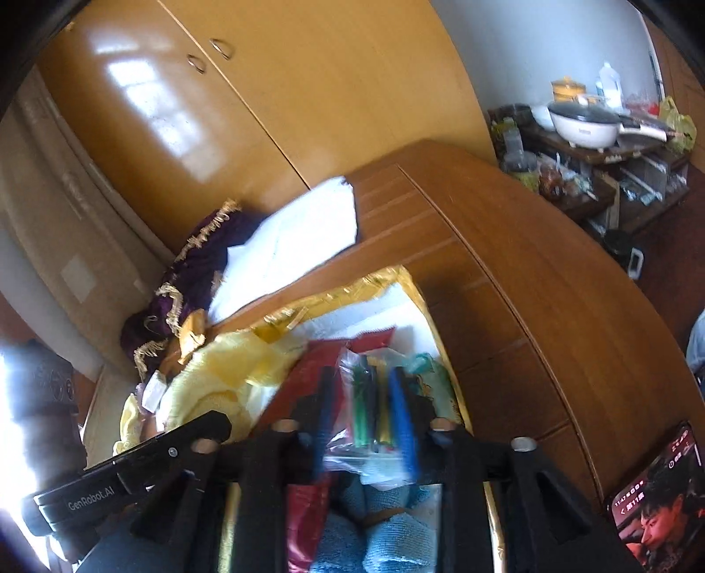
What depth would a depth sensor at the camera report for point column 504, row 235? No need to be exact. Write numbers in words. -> two hundred eighteen millimetres
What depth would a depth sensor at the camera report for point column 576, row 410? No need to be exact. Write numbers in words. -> one hundred nine millimetres
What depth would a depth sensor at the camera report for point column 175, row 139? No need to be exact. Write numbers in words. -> four hundred fifteen millimetres
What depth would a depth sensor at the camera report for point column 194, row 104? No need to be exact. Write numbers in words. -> three hundred seventy-three millimetres
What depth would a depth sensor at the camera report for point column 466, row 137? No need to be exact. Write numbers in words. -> four hundred ninety-five millimetres
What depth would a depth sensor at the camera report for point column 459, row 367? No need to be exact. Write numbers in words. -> one hundred sixty-nine millimetres
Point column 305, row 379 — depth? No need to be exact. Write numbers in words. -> one hundred ninety-six millimetres
